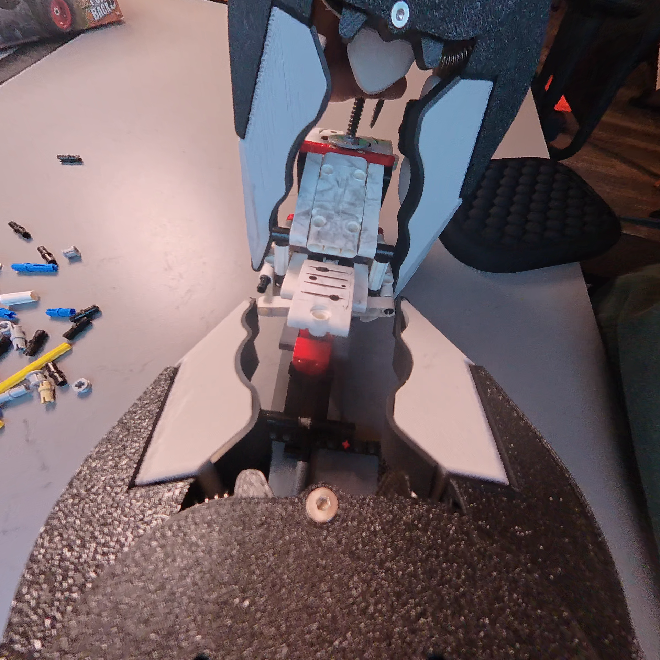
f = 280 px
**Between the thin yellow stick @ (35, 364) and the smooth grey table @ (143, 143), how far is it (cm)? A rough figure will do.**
22 cm

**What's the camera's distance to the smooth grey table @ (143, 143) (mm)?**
260 mm

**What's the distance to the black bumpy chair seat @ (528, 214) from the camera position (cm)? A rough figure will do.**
25 cm

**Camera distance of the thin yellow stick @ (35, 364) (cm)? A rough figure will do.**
16 cm

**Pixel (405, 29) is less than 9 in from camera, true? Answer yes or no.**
yes

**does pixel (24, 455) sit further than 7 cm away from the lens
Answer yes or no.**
yes

